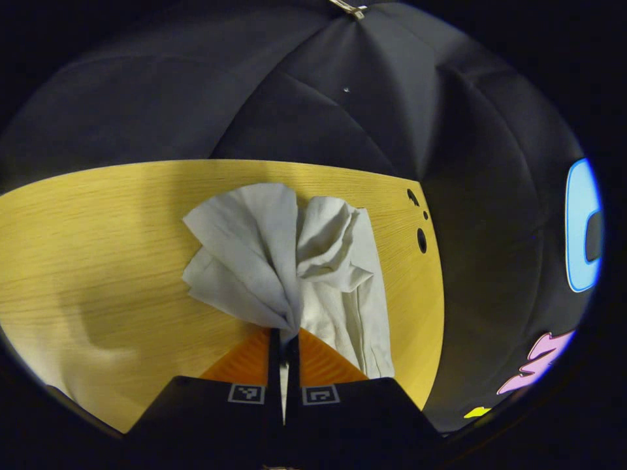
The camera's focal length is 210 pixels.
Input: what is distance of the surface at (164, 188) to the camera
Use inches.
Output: Approximately 5 inches.
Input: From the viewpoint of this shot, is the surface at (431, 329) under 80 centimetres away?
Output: Yes.
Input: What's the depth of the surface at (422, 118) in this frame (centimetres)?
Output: Approximately 36 centimetres.
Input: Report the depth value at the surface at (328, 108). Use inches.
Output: Approximately 16 inches.
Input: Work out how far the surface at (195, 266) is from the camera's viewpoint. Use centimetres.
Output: Approximately 12 centimetres.
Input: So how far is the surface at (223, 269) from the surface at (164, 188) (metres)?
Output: Approximately 0.08 metres.
